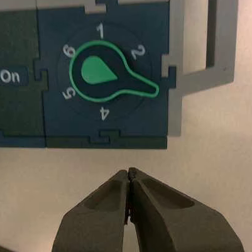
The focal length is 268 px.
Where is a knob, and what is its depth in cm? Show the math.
Location: (99, 71)
Edge pixels: (90, 101), (127, 61)
Apparent size = sqrt((127 - 90)^2 + (101 - 61)^2) = 54 px
Real size ≈ 3.7 cm
Distance from the camera = focal length * real size / apparent size = 268 * 3.7 / 54 = 18.4 cm
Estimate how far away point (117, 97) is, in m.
0.20
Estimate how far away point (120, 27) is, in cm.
19.7
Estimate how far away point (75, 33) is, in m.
0.20
